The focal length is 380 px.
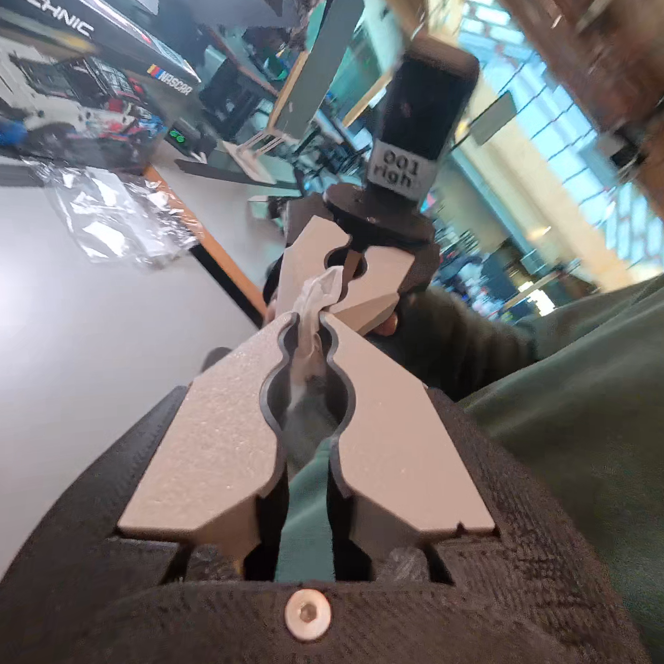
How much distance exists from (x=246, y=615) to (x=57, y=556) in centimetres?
3.3

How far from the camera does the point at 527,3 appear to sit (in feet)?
14.385

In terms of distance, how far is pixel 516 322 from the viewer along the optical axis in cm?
44.4

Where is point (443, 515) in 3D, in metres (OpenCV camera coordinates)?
(0.019, 0.032, 0.066)

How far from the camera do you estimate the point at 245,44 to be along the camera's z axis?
3.664m

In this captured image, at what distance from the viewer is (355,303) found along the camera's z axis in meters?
0.175

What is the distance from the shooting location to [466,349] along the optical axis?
38.7 cm

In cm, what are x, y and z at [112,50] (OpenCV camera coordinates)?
(-32.8, -41.7, 57.6)

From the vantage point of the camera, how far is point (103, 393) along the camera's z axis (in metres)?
0.473

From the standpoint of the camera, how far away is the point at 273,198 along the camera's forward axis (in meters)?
1.122

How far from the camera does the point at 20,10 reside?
1.544 feet

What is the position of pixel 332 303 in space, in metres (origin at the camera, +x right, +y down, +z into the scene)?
(0.000, -0.011, 0.153)

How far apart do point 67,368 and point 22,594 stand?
496 millimetres

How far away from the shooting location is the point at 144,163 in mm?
784
